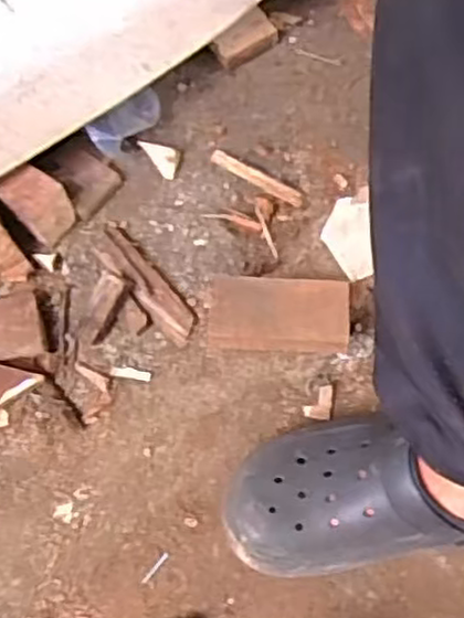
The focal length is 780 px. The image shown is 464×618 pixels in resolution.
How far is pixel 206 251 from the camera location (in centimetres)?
72.4

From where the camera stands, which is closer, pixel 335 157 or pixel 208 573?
pixel 208 573

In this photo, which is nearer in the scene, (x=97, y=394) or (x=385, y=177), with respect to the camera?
(x=385, y=177)

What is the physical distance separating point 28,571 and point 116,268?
268 millimetres

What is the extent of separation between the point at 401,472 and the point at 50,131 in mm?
405

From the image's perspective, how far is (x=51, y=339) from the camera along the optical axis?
0.688 m

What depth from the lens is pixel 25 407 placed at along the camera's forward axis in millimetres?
678

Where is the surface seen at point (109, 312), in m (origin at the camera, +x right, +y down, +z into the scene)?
(-0.104, 0.004, 0.680)

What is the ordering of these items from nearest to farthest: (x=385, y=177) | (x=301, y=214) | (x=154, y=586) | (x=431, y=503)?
1. (x=385, y=177)
2. (x=431, y=503)
3. (x=154, y=586)
4. (x=301, y=214)

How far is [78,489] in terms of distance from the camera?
2.129 feet

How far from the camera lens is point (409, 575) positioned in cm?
61.3

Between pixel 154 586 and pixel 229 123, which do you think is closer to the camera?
pixel 154 586

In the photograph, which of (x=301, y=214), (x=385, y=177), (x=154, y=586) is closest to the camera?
(x=385, y=177)

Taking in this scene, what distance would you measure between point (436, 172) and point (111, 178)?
0.377 m

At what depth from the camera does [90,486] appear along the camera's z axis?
65.0 centimetres

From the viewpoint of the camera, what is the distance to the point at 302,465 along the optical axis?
0.587m

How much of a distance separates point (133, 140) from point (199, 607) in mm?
426

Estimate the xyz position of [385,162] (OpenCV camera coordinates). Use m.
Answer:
(0.092, -0.087, 0.472)

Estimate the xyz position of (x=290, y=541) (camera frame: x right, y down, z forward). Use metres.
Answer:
(0.043, 0.174, 0.566)

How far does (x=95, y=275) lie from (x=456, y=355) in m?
0.357

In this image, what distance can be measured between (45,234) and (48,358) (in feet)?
0.368

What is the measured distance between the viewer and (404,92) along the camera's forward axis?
0.430 metres

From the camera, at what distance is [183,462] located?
65.3 cm
